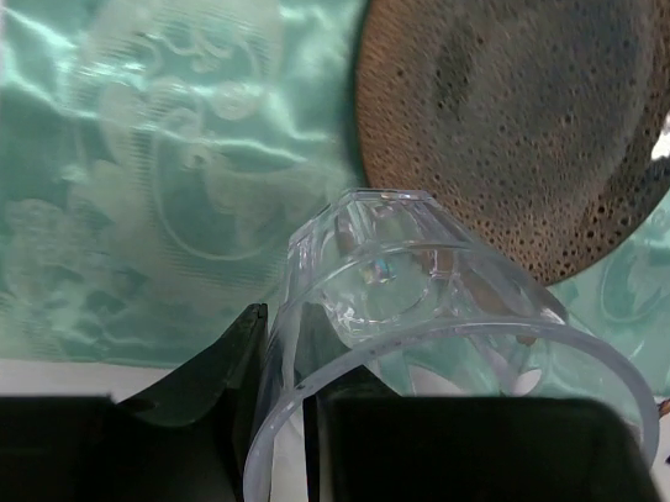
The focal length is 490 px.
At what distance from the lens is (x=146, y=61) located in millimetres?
218

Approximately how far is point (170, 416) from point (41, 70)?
8.00 inches

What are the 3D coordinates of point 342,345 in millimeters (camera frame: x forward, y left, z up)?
(107, -2, -21)

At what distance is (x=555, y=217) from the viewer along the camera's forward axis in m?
0.327

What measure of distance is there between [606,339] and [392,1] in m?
0.311

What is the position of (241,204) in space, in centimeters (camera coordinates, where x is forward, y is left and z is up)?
(25.5, 5.0, 2.5)

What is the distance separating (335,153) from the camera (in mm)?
263

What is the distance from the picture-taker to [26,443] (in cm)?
3.1

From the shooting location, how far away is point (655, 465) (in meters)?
0.481

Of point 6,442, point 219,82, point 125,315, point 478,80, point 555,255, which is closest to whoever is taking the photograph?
point 6,442

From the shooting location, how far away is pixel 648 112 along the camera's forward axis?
32.5 cm

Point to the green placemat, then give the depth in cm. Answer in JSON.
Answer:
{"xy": [141, 185], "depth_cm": 23.5}

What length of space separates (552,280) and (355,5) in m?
0.211

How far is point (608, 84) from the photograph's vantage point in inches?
12.18

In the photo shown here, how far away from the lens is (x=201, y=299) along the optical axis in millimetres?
265

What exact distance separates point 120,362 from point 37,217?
0.090 meters

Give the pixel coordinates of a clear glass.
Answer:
[412, 296]

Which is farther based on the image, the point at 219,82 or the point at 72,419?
the point at 219,82

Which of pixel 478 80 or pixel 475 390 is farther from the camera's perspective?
pixel 478 80
